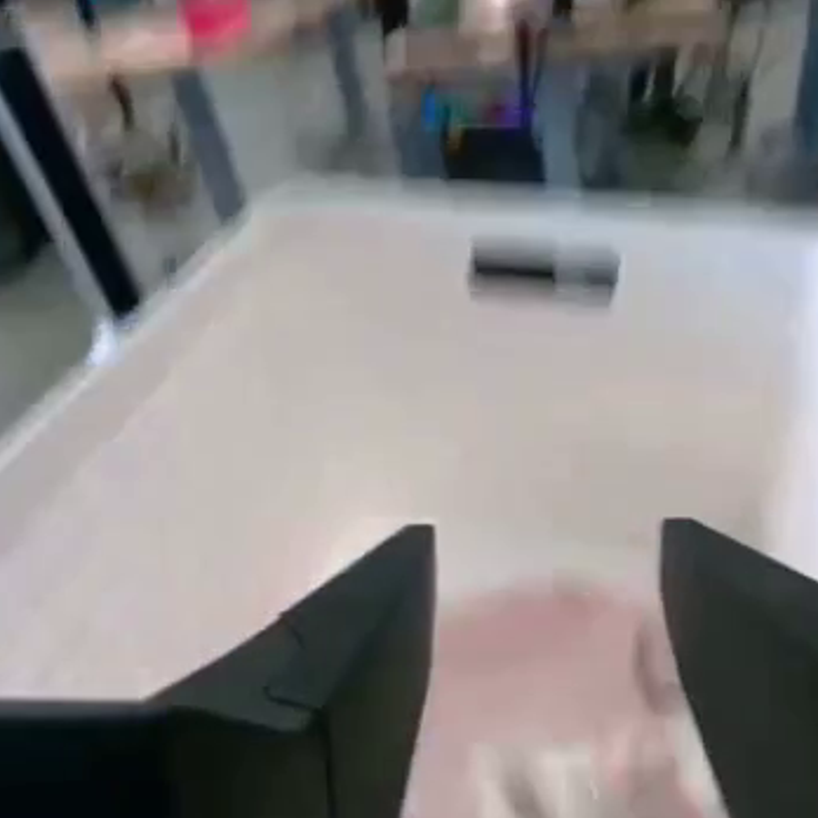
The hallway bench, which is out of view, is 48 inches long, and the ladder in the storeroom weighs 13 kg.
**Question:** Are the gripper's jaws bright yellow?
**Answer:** No, they're dark grey.

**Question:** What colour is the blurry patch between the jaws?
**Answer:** It is mostly pink.

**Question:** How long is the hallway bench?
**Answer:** The hallway bench is 48 inches long.

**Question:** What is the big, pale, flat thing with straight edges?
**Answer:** Table

**Question:** How far forward, along the gripper's axis, is the spot at (537, 706) from the tips of the jaws?
**Answer:** 21.7 cm

